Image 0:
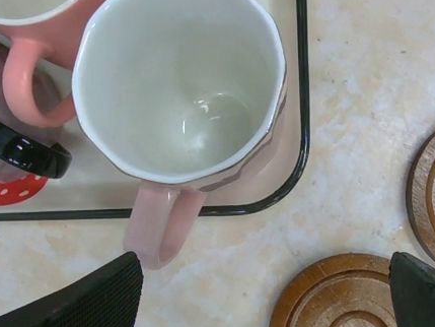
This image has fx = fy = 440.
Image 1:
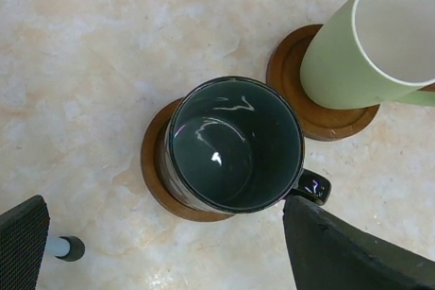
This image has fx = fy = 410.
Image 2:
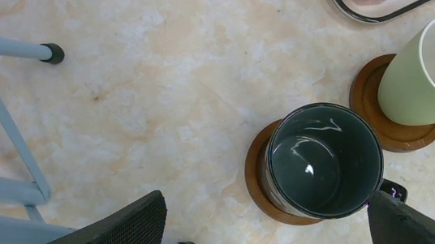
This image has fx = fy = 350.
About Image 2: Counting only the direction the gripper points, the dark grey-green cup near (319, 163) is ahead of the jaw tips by 0.141 m.
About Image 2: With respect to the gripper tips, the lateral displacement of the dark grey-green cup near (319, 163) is 0.053 m to the right.
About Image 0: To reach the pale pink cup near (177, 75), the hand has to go left.
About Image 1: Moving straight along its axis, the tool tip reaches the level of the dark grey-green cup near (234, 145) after 0.150 m.
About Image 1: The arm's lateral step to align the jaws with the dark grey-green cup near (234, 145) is 0.059 m to the right.
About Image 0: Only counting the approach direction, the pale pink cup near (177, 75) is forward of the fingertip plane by 0.123 m.
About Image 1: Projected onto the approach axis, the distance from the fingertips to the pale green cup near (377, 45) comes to 0.202 m.
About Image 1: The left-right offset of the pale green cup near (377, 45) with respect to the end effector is 0.175 m to the right.
